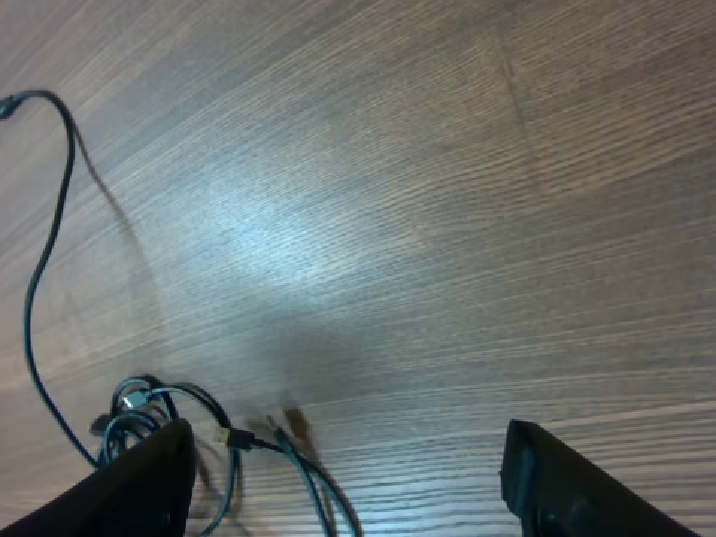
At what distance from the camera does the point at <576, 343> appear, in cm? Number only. 26.5
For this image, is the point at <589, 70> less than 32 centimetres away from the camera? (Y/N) Y
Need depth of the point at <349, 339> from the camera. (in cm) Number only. 33.2
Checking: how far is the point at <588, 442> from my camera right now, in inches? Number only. 10.6
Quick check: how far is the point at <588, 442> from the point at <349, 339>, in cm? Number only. 15.6
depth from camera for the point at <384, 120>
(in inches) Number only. 11.7
